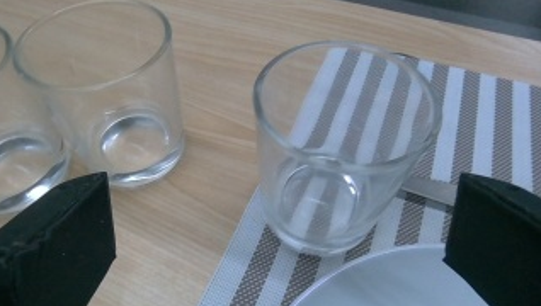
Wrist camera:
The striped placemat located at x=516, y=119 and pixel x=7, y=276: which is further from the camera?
The striped placemat located at x=516, y=119 is further away.
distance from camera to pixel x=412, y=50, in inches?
Its depth is about 12.2in.
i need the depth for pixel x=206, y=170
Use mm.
It's about 228mm away.
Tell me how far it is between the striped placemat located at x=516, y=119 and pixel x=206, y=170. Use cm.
21.3cm
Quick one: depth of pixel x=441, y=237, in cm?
Close to 20.5cm.
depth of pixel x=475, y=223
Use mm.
Depth: 86mm.
